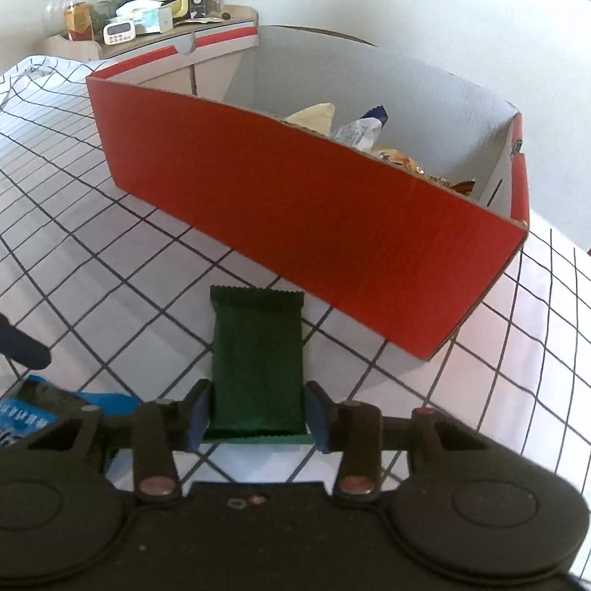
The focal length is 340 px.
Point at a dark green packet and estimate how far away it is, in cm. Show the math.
Location: (257, 398)
Opposite edges: (212, 363), (302, 366)
Apparent size = √((302 - 212)² + (366 - 363)²) = 90 px
Actual size ≈ 4.1 cm
Depth = focal length × actual size / apparent size = 340 × 4.1 / 90 = 15.5 cm
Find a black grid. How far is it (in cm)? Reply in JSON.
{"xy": [110, 280], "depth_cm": 21.0}
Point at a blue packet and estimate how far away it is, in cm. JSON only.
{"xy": [32, 403], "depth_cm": 13.0}
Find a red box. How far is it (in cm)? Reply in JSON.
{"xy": [406, 255], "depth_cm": 13.2}
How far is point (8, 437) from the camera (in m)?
0.11
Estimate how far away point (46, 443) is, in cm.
6.8
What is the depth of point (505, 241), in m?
0.10
